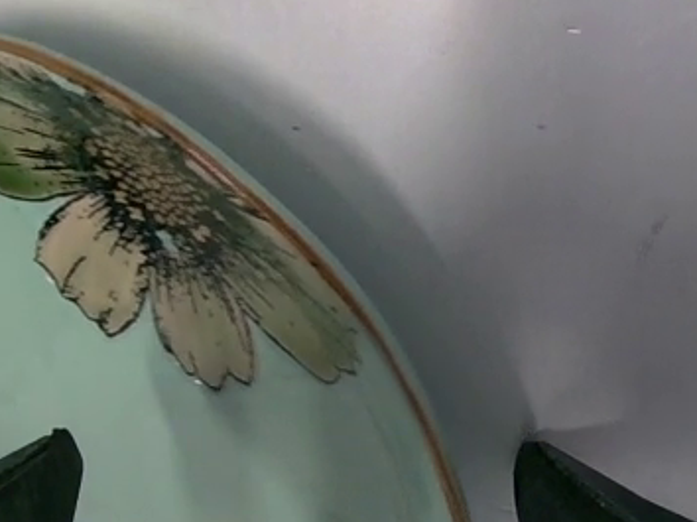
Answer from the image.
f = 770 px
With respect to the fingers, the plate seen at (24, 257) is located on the left.
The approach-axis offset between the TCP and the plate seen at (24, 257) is 52 millimetres.
